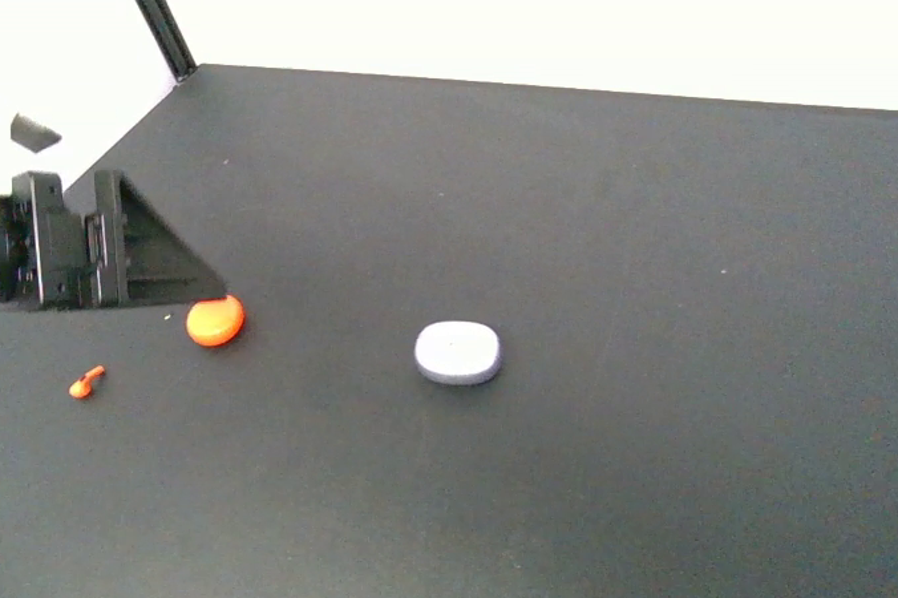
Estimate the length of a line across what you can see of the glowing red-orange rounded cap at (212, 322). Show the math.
Real size ≈ 5.0 cm
Edge pixels: (186, 328), (243, 316)
Size in the image = sqrt((243 - 186)^2 + (328 - 316)^2) = 58 px
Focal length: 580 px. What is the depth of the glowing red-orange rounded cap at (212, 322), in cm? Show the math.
Depth = focal length * real size / size in the image = 580 * 5.0 / 58 = 50.0 cm
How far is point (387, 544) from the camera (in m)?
0.36
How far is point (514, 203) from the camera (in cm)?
52.4
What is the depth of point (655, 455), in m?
0.36
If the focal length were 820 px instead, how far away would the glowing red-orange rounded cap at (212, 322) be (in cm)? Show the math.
Depth = focal length * real size / size in the image = 820 * 5.0 / 58 = 70.7 cm
